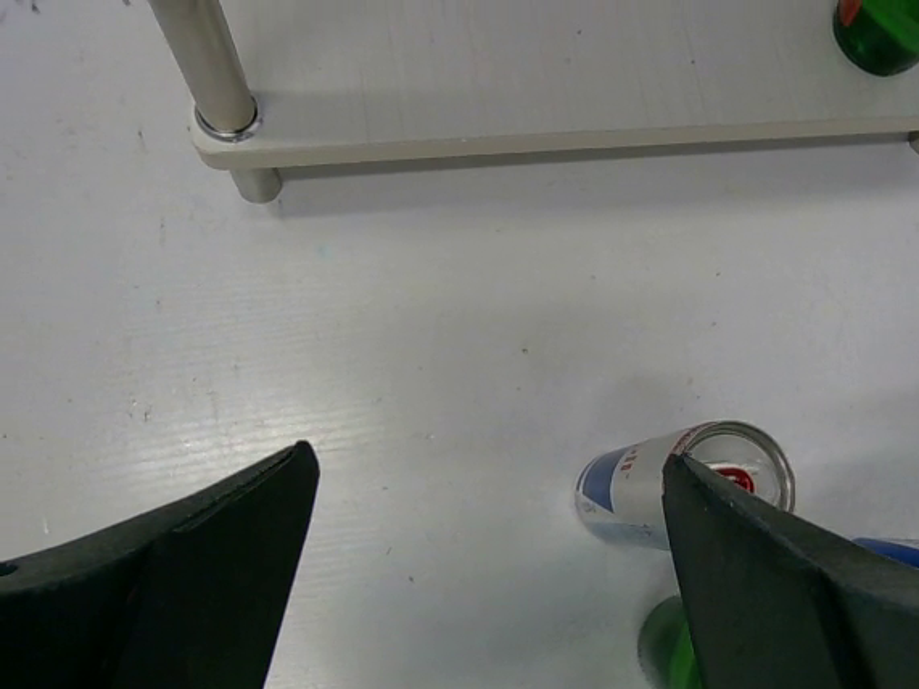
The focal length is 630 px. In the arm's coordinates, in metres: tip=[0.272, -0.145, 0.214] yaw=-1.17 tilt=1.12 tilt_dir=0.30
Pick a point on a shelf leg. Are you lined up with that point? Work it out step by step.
Shelf leg: pixel (195, 24)
Going straight down, the gripper lands at: (428, 503)
Error right in the picture ≈ -0.103 m
Error up in the picture ≈ 0.166 m
Picture right, in the arm's axes = (cos(yaw), sin(yaw)) = (cos(-1.17), sin(-1.17)) = (0.390, -0.921)
Picture up, in the arm's axes = (-sin(yaw), cos(yaw)) = (0.921, 0.390)
Move = error right · picture right + error up · picture up = -0.103 · (0.390, -0.921) + 0.166 · (0.921, 0.390) = (0.113, 0.160) m
Goal = tip + move = (0.272, -0.145) + (0.113, 0.160) = (0.385, 0.015) m
Length of the move = √(0.113² + 0.160²) = 0.196 m
Lined up (within 0.02 m)? 0.196 ≥ 0.02, so no
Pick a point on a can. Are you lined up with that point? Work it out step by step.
Can: pixel (620, 483)
Going straight down, the gripper lands at: (428, 503)
Error right in the picture ≈ 0.080 m
Error up in the picture ≈ 0.007 m
Picture right, in the arm's axes = (cos(yaw), sin(yaw)) = (cos(-1.17), sin(-1.17)) = (0.390, -0.921)
Picture up, in the arm's axes = (-sin(yaw), cos(yaw)) = (0.921, 0.390)
Move = error right · picture right + error up · picture up = 0.080 · (0.390, -0.921) + 0.007 · (0.921, 0.390) = (0.038, -0.071) m
Goal = tip + move = (0.272, -0.145) + (0.038, -0.071) = (0.310, -0.216) m
Length of the move = √(0.038² + (-0.071)²) = 0.081 m
Lined up (within 0.02 m)? 0.081 ≥ 0.02, so no
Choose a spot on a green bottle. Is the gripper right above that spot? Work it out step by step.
Green bottle: pixel (886, 36)
Going straight down, the gripper lands at: (428, 503)
Error right in the picture ≈ 0.235 m
Error up in the picture ≈ 0.258 m
Picture right, in the arm's axes = (cos(yaw), sin(yaw)) = (cos(-1.17), sin(-1.17)) = (0.390, -0.921)
Picture up, in the arm's axes = (-sin(yaw), cos(yaw)) = (0.921, 0.390)
Move = error right · picture right + error up · picture up = 0.235 · (0.390, -0.921) + 0.258 · (0.921, 0.390) = (0.329, -0.116) m
Goal = tip + move = (0.272, -0.145) + (0.329, -0.116) = (0.601, -0.261) m
Length of the move = √(0.329² + (-0.116)²) = 0.349 m
Lined up (within 0.02 m)? 0.349 ≥ 0.02, so no
